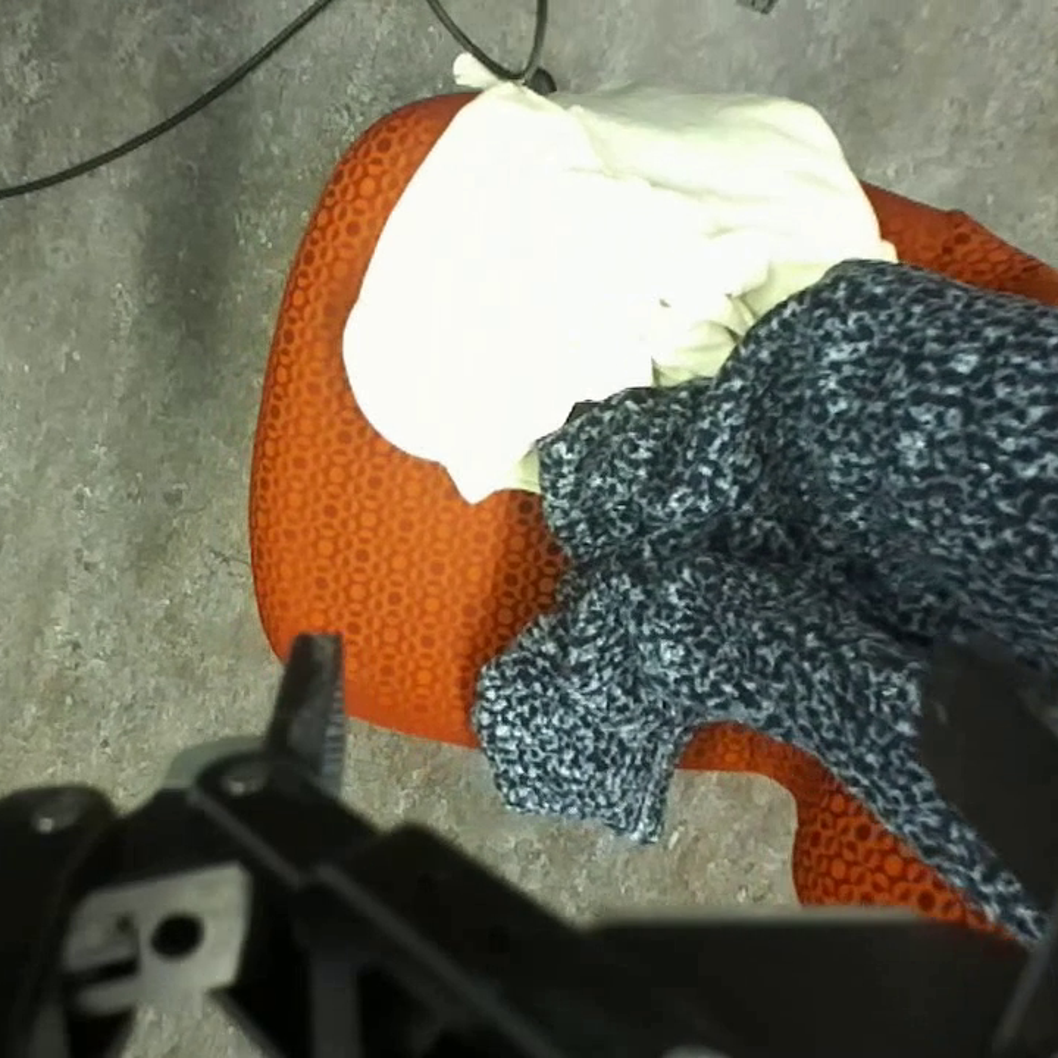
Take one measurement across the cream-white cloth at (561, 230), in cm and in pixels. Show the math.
Real size ≈ 34.4 cm
Edges: (345, 370), (770, 97)
Size in pixels = √((770 - 345)² + (370 - 97)²) = 505 px
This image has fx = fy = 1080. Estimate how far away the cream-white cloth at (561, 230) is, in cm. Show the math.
Depth = focal length · real size / size in pixels = 1080 · 34.4 / 505 = 73.6 cm
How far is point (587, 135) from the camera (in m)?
0.690
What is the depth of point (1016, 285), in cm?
70.1
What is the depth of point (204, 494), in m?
1.286
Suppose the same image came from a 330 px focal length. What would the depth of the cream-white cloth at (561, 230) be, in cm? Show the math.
Depth = focal length · real size / size in pixels = 330 · 34.4 / 505 = 22.5 cm
